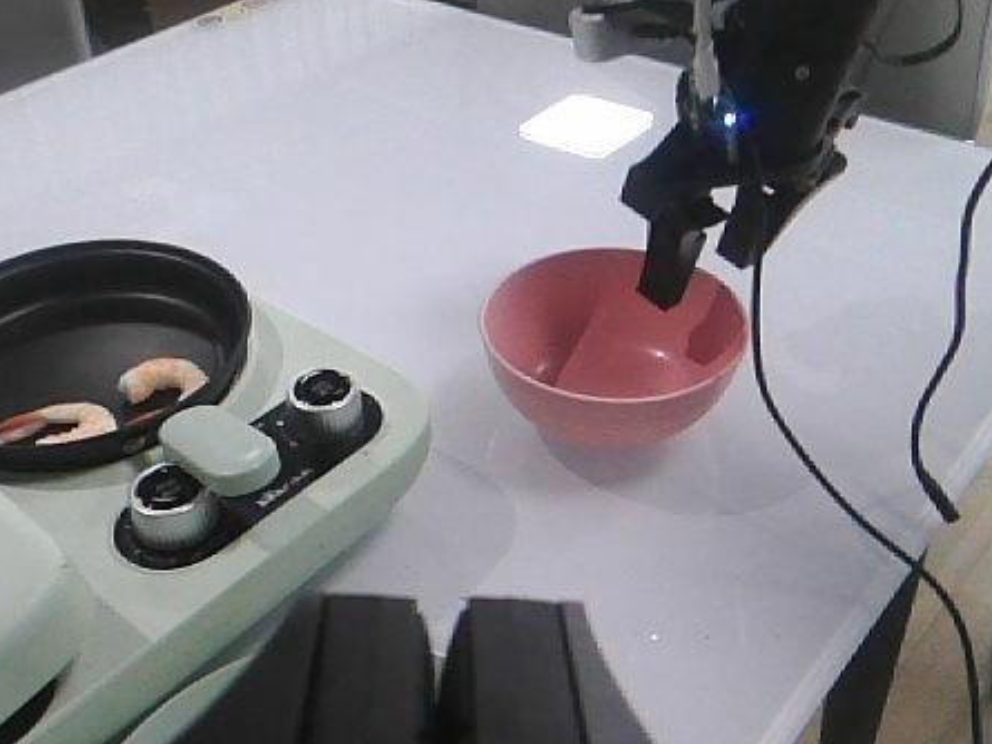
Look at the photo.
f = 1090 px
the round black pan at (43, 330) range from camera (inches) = 22.6
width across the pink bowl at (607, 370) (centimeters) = 13.0
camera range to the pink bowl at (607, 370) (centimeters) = 59.4
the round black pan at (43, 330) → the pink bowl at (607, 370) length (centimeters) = 30.0
